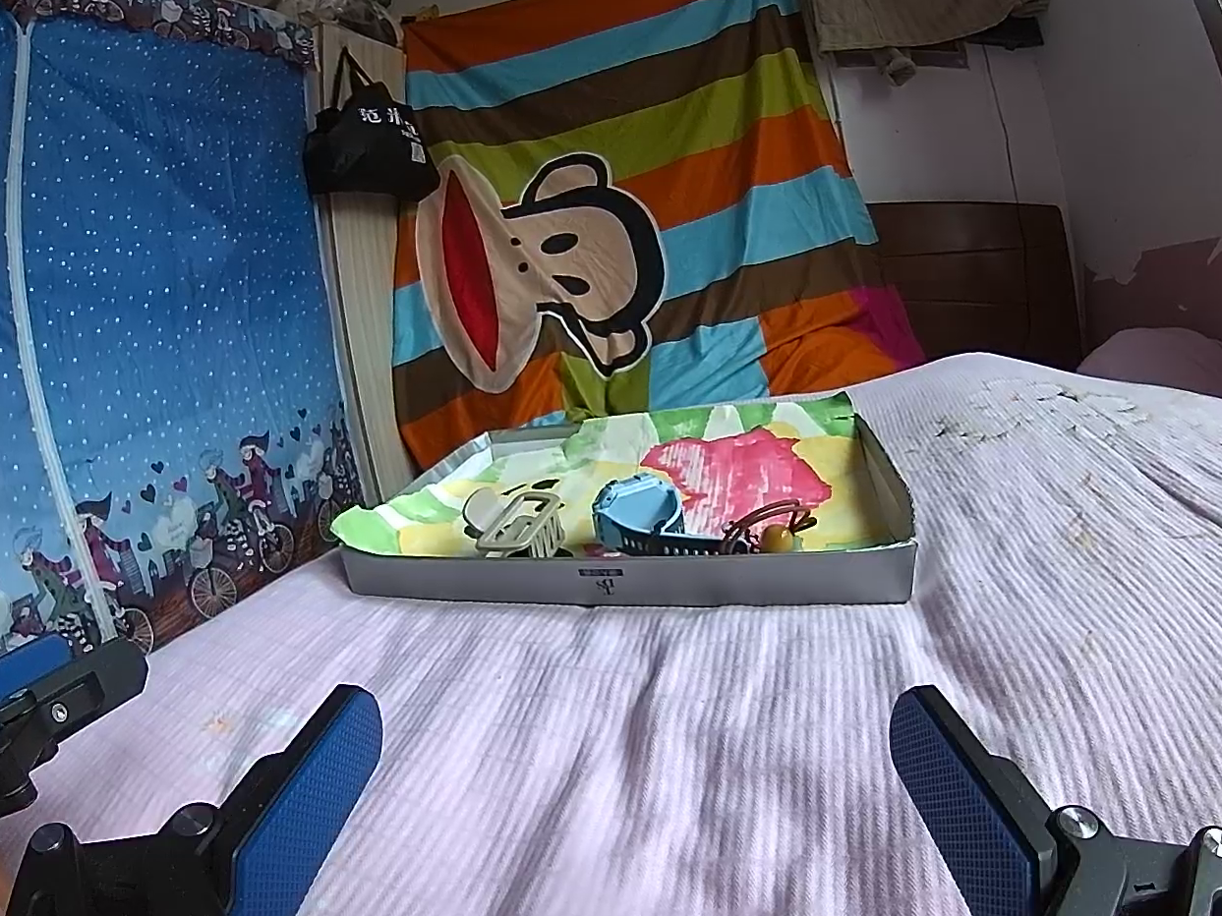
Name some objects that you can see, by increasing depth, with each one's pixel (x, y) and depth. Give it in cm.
shallow gray box: [881, 574]; 28.0 cm
blue wristwatch: [642, 513]; 37.1 cm
brown beaded hair tie: [801, 517]; 38.3 cm
black tote bag: [366, 141]; 106.6 cm
brown wooden headboard: [998, 277]; 137.2 cm

